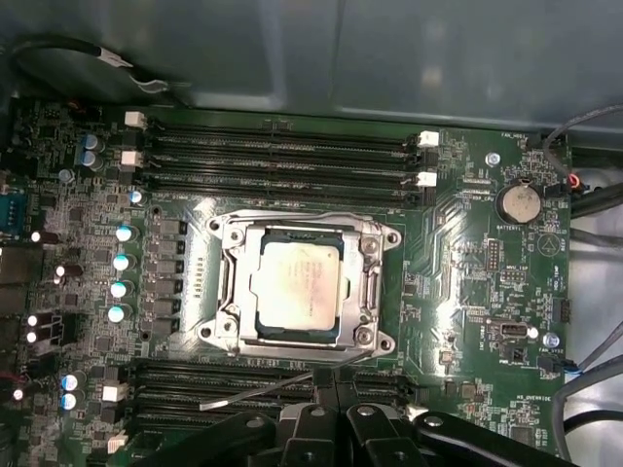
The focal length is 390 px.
**Question:** What's the distance to pixel [263, 352] from the camera position in inches? A rough figure will do. Format: JSON
**Answer:** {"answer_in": 8}

**Question:** Could you check which is nearer to the camera, pixel [194, 441] or pixel [344, 93]? Format: JSON
**Answer:** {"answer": "pixel [194, 441]"}

**Question:** Compared with pixel [303, 179], is pixel [444, 20] closer to the camera? Format: JSON
**Answer:** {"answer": true}

**Question:** closer one? pixel [17, 157] / pixel [375, 451]
Format: JSON
**Answer:** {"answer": "pixel [375, 451]"}

**Question:** how far between pixel [263, 352] and pixel [344, 93]
(in inches) A rough figure will do. Format: JSON
**Answer:** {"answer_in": 5}

